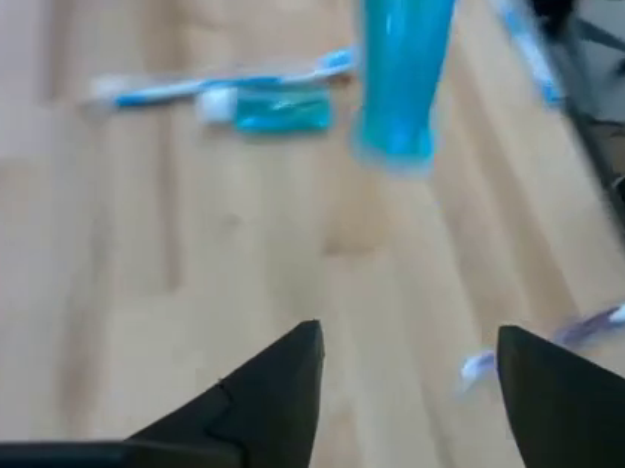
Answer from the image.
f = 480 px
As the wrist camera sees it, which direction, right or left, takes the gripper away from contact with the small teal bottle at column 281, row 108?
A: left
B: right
B

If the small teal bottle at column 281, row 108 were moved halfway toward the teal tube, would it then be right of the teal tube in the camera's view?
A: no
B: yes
A

